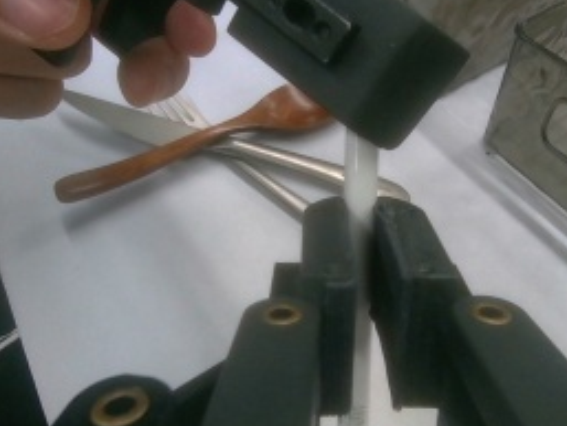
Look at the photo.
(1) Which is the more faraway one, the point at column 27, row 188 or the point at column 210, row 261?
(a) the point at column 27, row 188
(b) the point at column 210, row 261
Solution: a
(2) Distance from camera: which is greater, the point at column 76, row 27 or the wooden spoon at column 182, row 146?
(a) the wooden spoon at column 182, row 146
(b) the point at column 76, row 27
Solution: a
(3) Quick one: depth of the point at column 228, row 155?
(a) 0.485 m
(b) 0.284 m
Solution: b
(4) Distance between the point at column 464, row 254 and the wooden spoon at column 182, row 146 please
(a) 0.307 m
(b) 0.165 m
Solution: b
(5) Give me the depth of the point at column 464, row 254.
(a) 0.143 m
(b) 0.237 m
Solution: b
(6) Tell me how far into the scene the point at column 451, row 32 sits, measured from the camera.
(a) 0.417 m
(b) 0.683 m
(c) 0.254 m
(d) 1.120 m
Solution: c
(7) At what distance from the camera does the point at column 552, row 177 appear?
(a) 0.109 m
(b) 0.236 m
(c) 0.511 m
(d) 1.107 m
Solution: b
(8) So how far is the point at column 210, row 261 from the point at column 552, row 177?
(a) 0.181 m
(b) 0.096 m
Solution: a
